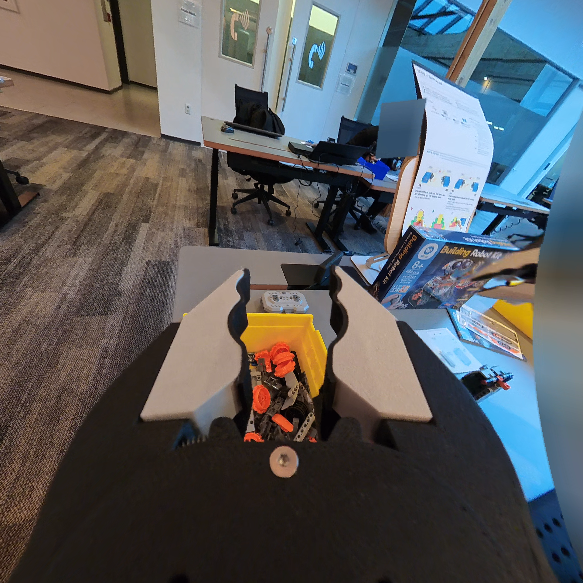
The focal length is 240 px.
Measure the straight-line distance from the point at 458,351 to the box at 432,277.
19.3 cm
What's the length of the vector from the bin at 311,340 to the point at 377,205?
275.6 cm
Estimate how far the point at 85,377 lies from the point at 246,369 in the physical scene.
130.4 cm
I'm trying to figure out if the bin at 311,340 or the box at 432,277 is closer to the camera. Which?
The bin
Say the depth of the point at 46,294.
126.1 cm
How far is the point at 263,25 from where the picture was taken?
320.3 cm
